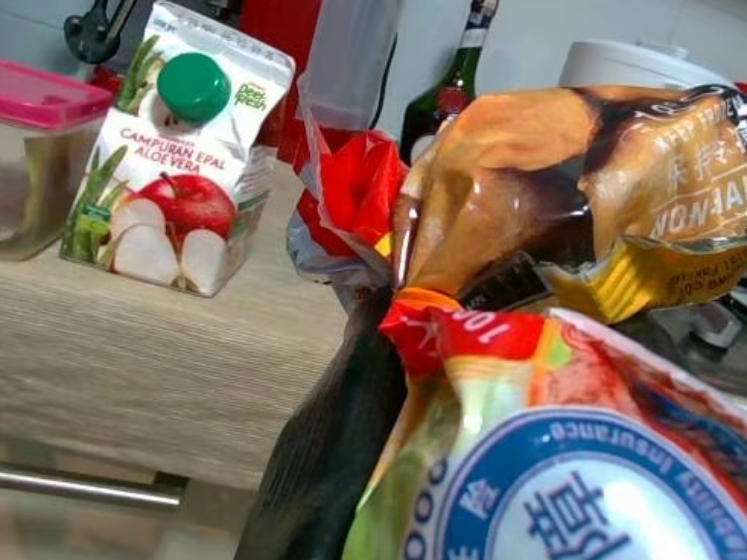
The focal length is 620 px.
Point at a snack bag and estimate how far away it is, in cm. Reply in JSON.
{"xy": [177, 186], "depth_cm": 26.2}
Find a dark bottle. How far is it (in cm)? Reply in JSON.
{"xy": [454, 92], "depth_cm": 69.2}
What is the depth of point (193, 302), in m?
0.266
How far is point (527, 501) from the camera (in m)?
0.057
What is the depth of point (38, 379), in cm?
24.7
